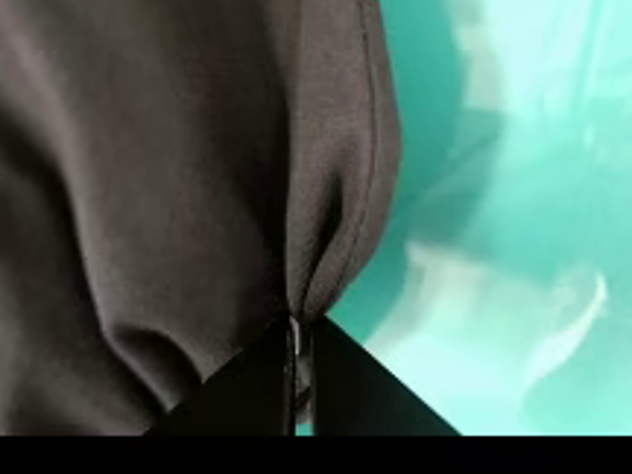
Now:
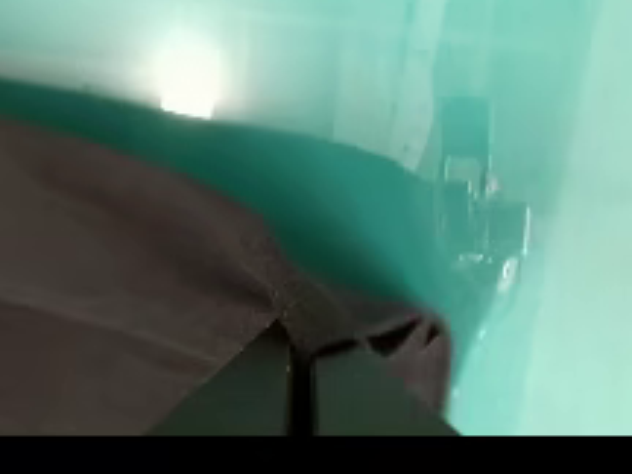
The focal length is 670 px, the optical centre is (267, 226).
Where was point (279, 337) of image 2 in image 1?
on the gripper
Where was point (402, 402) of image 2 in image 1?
on the gripper
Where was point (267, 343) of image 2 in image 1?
on the gripper
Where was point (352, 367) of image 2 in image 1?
on the gripper
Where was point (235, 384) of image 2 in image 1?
on the gripper
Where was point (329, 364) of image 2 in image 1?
on the gripper
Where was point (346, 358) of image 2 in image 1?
on the gripper
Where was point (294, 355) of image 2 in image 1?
on the gripper
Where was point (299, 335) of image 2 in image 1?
on the gripper
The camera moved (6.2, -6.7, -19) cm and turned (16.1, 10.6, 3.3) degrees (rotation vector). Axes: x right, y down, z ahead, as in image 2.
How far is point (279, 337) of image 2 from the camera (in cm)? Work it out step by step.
Match in image 1: it moves with the camera, so can't triangulate
Depth by eye ≈ 14.8 cm
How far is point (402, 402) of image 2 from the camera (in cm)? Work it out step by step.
Match in image 1: it moves with the camera, so can't triangulate
Depth by eye ≈ 11.5 cm
